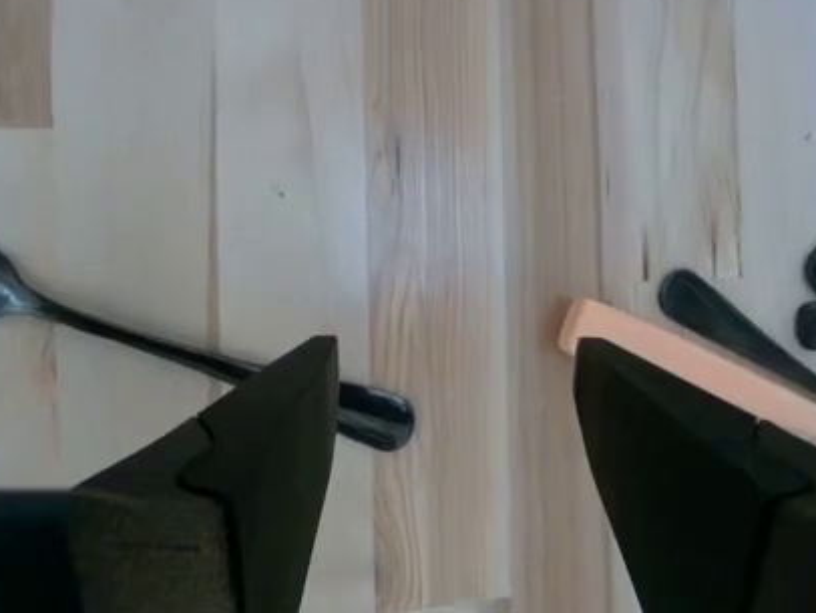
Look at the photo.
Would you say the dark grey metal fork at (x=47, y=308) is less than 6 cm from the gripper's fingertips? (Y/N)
N
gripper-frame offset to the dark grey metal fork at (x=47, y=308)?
10.6 cm to the left, 2.0 cm down and 6.4 cm forward
